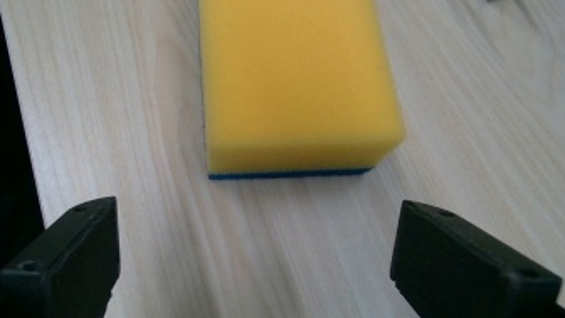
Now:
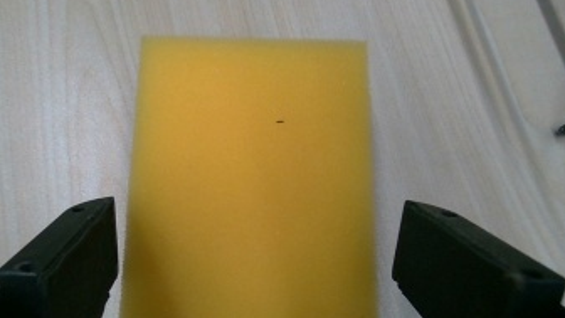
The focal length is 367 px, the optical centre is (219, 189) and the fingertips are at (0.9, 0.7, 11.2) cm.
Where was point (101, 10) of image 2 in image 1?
out of view
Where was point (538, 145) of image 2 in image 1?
[476, 6]
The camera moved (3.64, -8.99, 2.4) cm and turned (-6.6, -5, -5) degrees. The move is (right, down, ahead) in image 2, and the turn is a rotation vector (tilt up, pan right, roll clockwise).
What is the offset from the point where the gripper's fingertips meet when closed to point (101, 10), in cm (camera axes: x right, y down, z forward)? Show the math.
Same point in image 1: out of view, so can't triangulate
Estimated depth ~ 15.2 cm
Right of the camera = (x - centre x) * depth / focal length = (101 - 219) * 15.2 / 367 = -4.9 cm
Down from the camera = (y - centre y) * depth / focal length = (10 - 189) * 15.2 / 367 = -7.4 cm
Offset = (right, down, depth) - fingertips = (-4.9, -7.4, 15.2) - (0.9, 0.7, 11.2) = (-5.8, -8.1, 4.0) cm
Is that point where the fingertips would close? no
